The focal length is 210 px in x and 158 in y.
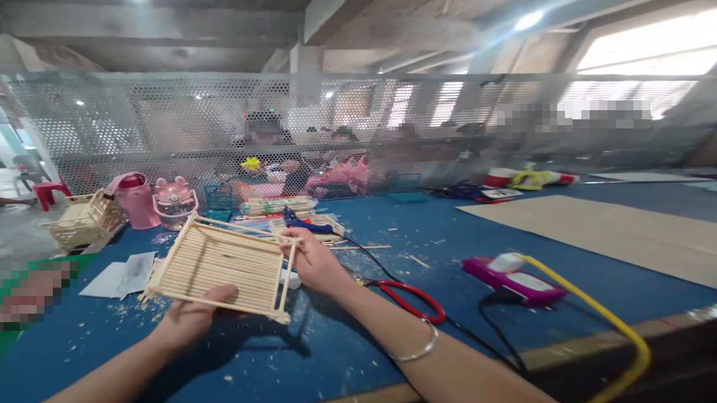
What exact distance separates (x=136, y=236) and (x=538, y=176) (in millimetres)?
1409

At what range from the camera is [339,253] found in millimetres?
480

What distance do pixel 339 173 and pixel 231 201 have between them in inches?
19.22

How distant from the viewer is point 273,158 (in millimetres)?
1023

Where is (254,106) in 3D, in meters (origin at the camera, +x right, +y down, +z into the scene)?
(-2.326, -3.127, 4.590)

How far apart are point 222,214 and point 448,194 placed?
0.809 metres

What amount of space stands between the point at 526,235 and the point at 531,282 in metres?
0.284

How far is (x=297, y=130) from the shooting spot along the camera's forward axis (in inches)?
143.06

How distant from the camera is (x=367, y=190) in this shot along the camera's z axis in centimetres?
89.3

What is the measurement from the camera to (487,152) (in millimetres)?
1875

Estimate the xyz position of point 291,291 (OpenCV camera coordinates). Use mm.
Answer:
(-101, 200, 338)

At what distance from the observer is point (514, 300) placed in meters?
0.444

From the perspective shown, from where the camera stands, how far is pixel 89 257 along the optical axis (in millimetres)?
261

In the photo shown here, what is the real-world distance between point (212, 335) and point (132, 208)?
44.7 centimetres

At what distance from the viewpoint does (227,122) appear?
5.158m

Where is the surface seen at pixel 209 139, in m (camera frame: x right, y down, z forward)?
(-4.782, -2.930, 5.840)

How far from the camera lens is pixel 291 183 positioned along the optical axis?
2.463 ft

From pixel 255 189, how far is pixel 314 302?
59.7cm
